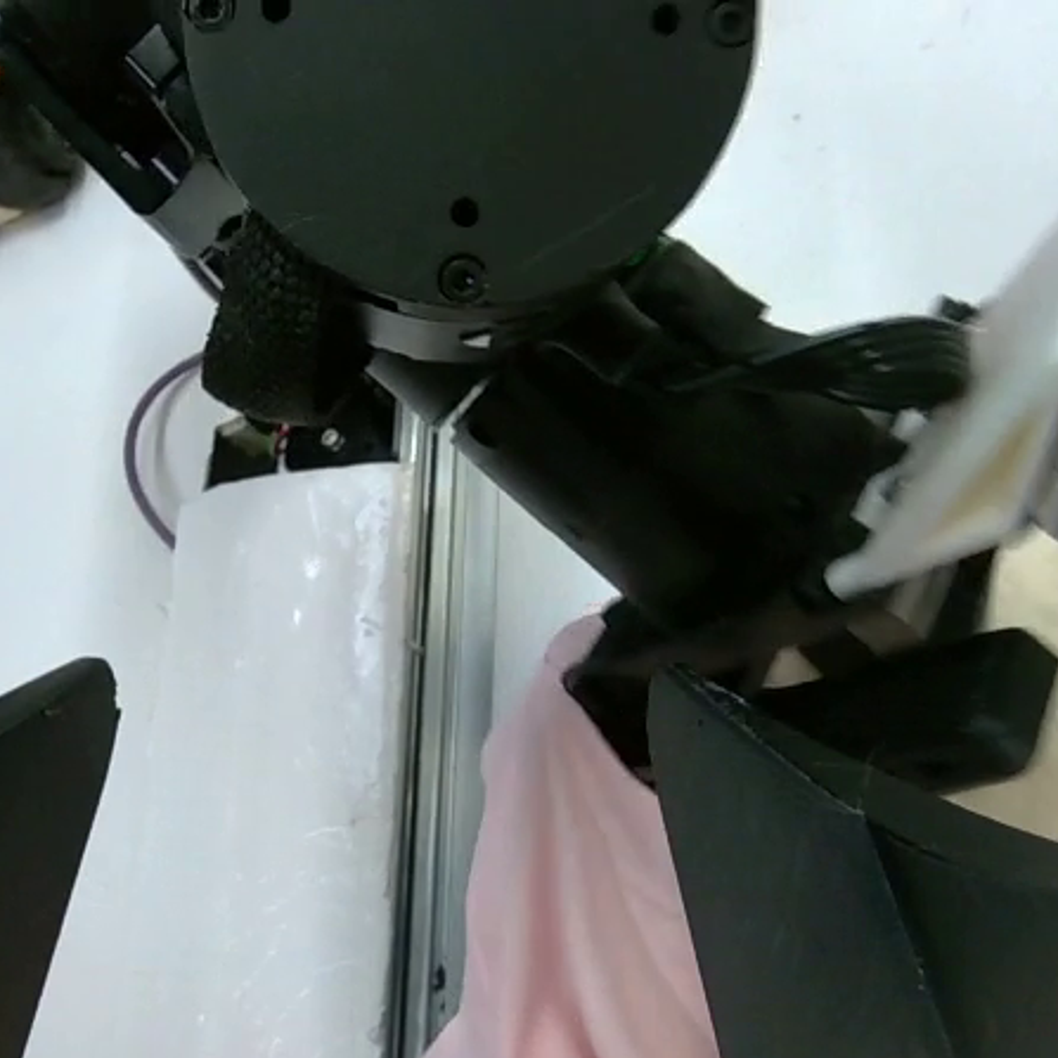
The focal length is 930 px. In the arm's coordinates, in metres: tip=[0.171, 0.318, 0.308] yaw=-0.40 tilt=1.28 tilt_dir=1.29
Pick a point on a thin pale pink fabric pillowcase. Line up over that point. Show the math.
Thin pale pink fabric pillowcase: at (578, 1035)
Spot straight below the gripper: (652, 840)
Offset right in the picture ≈ -0.037 m
Offset up in the picture ≈ -0.077 m
Picture right, in the arm's axes = (cos(yaw), sin(yaw)) = (cos(-0.40), sin(-0.40)) = (0.921, -0.389)
Picture up, in the arm's axes = (-sin(yaw), cos(yaw)) = (0.389, 0.921)
Move = offset right * picture right + offset up * picture up = -0.037 * (0.921, -0.389) + (-0.077) * (0.389, 0.921) = (-0.064, -0.057) m
Target = tip + move = (0.171, 0.318) + (-0.064, -0.057) = (0.107, 0.261) m
Length of the move = sqrt((-0.064)^2 + (-0.057)^2) = 0.086 m
Lined up to begin with (within 0.02 m)? 0.086 >= 0.02, so no
